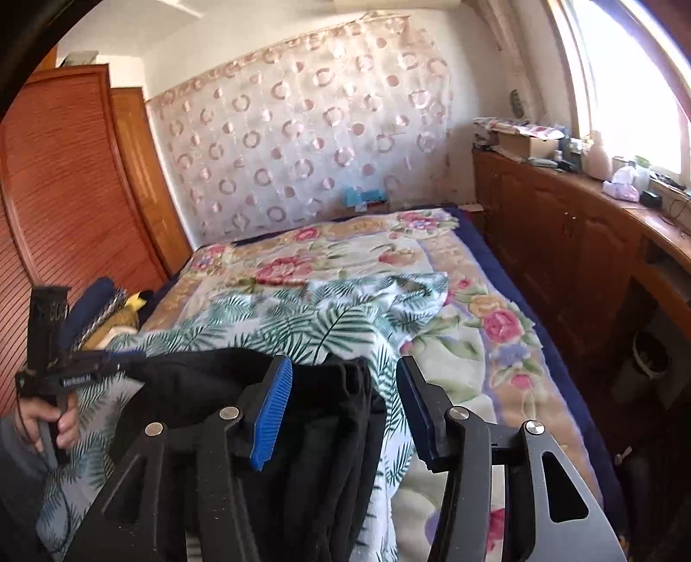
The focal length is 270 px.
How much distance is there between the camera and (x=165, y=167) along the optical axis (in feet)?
5.510

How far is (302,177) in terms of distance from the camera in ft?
5.971

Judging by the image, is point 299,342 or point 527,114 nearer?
point 299,342

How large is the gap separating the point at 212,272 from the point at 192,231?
47.63 inches

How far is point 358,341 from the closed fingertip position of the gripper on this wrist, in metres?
0.179

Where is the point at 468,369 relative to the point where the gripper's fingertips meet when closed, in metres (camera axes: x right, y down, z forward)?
(0.257, 0.120, 0.360)

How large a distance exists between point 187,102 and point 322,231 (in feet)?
5.320

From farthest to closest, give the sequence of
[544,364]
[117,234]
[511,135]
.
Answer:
[511,135], [117,234], [544,364]

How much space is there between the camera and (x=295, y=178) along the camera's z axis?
5.973ft

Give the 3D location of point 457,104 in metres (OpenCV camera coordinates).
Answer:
(0.820, -1.360, 1.421)

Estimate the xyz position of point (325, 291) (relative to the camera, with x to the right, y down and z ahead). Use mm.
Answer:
(-56, -7, 845)

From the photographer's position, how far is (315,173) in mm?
1803

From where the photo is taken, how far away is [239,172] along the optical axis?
5.820 feet

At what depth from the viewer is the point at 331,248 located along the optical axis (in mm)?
1151

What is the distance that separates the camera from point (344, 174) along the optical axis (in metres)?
1.805

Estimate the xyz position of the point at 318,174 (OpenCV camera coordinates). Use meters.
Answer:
(-0.183, -0.875, 1.807)

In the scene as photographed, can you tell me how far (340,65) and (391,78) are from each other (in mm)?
363

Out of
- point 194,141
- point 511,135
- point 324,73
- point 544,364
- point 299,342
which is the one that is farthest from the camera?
point 194,141

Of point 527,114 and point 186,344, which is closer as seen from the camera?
point 186,344

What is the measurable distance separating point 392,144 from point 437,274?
130.6 centimetres

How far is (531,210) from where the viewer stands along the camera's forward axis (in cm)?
104.8

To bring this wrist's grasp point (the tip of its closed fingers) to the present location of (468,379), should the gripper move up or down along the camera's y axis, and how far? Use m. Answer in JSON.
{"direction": "down", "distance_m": 0.135}

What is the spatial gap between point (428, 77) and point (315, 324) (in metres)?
1.937

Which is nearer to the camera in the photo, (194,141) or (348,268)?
(348,268)

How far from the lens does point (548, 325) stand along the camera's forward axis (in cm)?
103.7

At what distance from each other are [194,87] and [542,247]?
254.0 cm

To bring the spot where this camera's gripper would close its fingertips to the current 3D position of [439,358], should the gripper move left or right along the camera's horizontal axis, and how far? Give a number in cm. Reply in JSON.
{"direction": "right", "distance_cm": 20.5}
